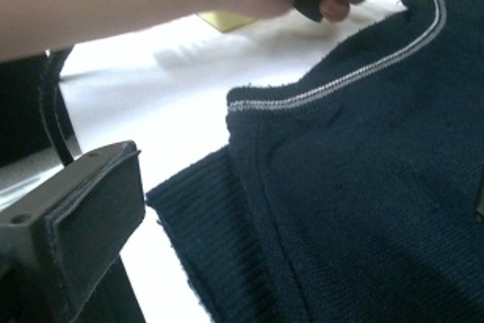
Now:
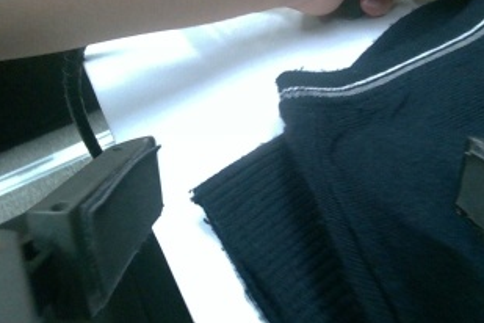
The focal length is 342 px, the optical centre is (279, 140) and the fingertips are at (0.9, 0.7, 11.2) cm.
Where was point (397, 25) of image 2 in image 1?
[343, 44]
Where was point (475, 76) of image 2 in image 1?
[403, 88]
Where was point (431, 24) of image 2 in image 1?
[372, 42]
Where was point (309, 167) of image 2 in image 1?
[246, 171]
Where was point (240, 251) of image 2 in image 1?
[184, 246]
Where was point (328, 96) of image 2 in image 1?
[270, 109]
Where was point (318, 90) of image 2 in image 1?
[262, 103]
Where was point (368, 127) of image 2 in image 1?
[304, 136]
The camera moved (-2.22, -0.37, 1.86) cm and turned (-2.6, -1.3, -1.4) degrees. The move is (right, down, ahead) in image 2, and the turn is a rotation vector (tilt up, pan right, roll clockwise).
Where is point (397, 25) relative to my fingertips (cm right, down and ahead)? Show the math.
Match in image 1: (343, 44)
Lens distortion: small
Corrected for the turn = (343, 44) rotated by (2.6, 1.3, 1.4) degrees = (355, 28)
Shift in x = 355 − 397 = -42 px
Pixels from centre = 355 − 279 = 76 px
Depth = (focal length × move right − pixels from centre × move ahead) / shift = (342 × (-2.22) − 76 × 1.86) / (-42) = (-759.24 − 141.36) / (-42) = -900.6 / (-42) = 21.4 cm
Right of the camera = (x − centre x) × depth / focal length = (397 − 279) × 21.4 / 342 = 7.4 cm
Down from the camera = (y − centre y) × depth / focal length = (25 − 140) × 21.4 / 342 = -7.2 cm
From the fingertips = (right, down, depth) − fingertips = (7.4, -7.2, 21.4) − (0.9, 0.7, 11.2) = (6.5, -7.9, 10.2) cm
Between the fingers? no
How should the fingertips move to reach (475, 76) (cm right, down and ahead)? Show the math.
Match in image 1: (403, 88)
Lens distortion: small
Corrected for the turn = (403, 88) rotated by (2.6, 1.3, 1.4) degrees = (414, 75)
Shift in x = 414 − 475 = -61 px
Pixels from centre = 414 − 279 = 135 px
Depth = (focal length × move right − pixels from centre × move ahead) / shift = (342 × (-2.22) − 135 × 1.86) / (-61) = (-759.24 − 251.1) / (-61) = -1010.34 / (-61) = 16.6 cm
Right of the camera = (x − centre x) × depth / focal length = (475 − 279) × 16.6 / 342 = 9.5 cm
Down from the camera = (y − centre y) × depth / focal length = (76 − 140) × 16.6 / 342 = -3.1 cm
From the fingertips = (right, down, depth) − fingertips = (9.5, -3.1, 16.6) − (0.9, 0.7, 11.2) = (8.6, -3.8, 5.4) cm
Between the fingers? no
